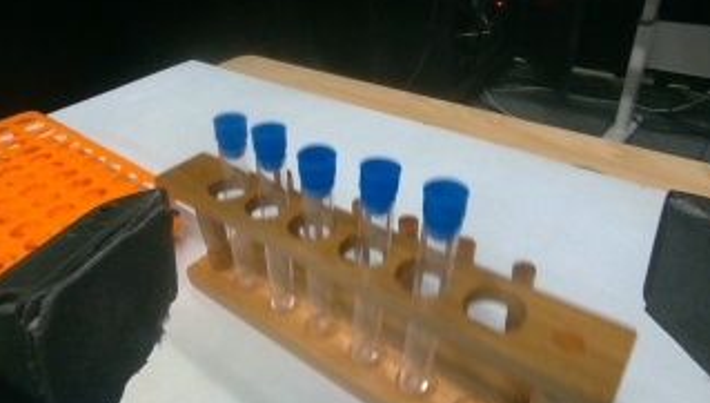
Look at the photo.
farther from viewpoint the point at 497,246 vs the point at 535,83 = the point at 535,83
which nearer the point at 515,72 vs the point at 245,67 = the point at 245,67
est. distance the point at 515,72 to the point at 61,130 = 83.2 inches
